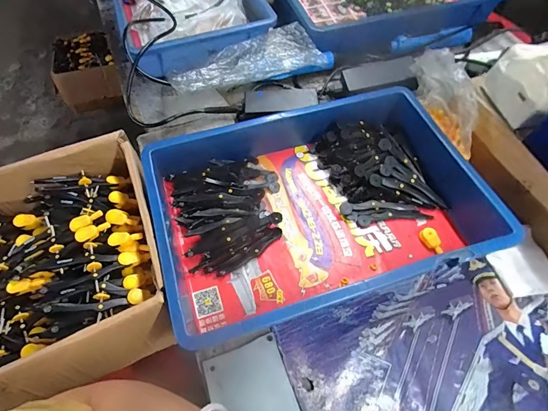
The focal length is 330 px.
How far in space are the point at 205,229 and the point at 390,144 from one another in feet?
1.053

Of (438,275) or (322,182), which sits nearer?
(438,275)

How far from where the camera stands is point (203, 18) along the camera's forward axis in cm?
67.8

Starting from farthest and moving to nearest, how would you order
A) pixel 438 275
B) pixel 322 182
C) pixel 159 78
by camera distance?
pixel 159 78
pixel 322 182
pixel 438 275

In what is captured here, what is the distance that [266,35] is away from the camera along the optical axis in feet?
2.096

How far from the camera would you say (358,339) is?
1.399 feet

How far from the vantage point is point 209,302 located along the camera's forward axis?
0.431 m

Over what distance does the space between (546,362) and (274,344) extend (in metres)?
0.325

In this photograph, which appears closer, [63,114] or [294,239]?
[294,239]

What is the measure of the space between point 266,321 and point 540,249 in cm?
40.8

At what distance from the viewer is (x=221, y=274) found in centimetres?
44.7

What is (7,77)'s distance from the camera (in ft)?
4.552

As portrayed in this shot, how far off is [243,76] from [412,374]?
0.497 metres

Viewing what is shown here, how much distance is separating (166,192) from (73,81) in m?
1.078

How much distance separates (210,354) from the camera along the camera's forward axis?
15.88 inches

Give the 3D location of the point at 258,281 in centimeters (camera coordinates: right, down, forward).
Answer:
(-2.2, 10.4, 44.8)

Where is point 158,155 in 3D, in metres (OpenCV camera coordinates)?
(-0.168, -0.072, 0.466)

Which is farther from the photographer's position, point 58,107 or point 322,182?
point 58,107

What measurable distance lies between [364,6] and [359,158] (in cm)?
45.0

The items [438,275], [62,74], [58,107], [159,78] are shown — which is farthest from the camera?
[58,107]

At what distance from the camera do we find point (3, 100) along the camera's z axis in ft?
4.480

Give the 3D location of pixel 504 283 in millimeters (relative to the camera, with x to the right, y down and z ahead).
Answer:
(309, 105, 477)

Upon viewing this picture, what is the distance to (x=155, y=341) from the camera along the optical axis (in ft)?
1.378
